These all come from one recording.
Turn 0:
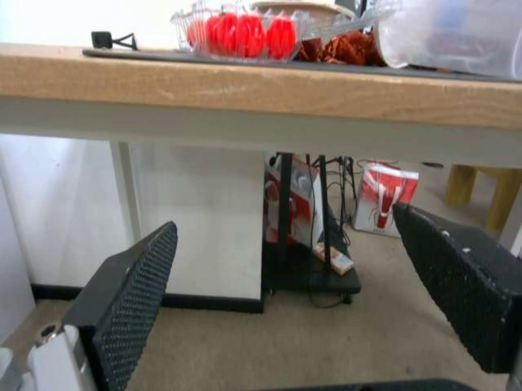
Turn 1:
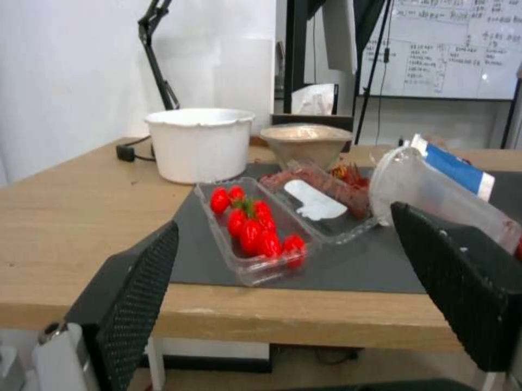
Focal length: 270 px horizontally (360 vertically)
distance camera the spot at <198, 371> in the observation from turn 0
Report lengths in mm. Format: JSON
{"estimate_mm": 851}

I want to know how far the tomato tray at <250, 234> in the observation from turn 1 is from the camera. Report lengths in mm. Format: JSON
{"estimate_mm": 287}

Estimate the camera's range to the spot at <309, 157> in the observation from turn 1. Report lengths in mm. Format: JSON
{"estimate_mm": 508}

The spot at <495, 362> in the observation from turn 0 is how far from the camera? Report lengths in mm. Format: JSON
{"estimate_mm": 70}

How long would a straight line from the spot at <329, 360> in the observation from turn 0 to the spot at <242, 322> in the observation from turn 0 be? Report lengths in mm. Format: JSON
{"estimate_mm": 329}

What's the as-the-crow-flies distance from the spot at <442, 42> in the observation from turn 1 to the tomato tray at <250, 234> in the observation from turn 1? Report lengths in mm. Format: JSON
{"estimate_mm": 2862}

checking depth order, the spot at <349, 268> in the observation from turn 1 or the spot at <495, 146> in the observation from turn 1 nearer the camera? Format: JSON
{"estimate": "spot at <349, 268> in the observation from turn 1"}

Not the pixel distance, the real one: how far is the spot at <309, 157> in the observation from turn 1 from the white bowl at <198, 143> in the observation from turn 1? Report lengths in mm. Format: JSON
{"estimate_mm": 208}

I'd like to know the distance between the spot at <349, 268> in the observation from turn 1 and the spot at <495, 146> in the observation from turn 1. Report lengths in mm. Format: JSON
{"estimate_mm": 3555}

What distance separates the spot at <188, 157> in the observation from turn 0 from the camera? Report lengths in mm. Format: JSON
{"estimate_mm": 871}

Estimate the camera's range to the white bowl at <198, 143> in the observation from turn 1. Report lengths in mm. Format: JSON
{"estimate_mm": 456}

